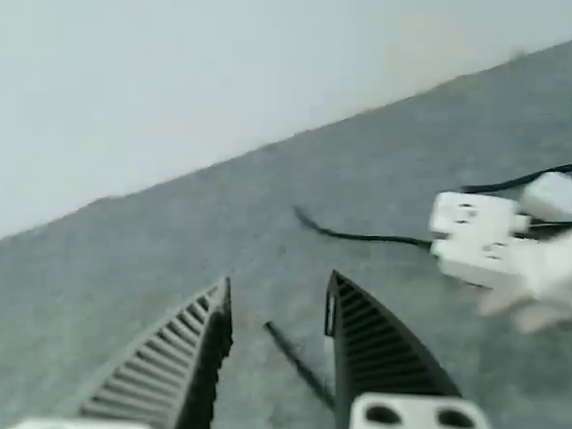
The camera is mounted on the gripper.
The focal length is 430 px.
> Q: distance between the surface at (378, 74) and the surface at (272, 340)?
approximately 31.2 cm
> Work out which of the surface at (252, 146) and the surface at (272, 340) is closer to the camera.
the surface at (272, 340)
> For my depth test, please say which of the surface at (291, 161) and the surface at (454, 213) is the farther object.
the surface at (291, 161)
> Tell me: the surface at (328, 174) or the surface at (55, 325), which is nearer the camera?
the surface at (55, 325)
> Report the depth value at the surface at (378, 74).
approximately 45.7 cm
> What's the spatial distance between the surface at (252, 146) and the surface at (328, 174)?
approximately 10.5 cm
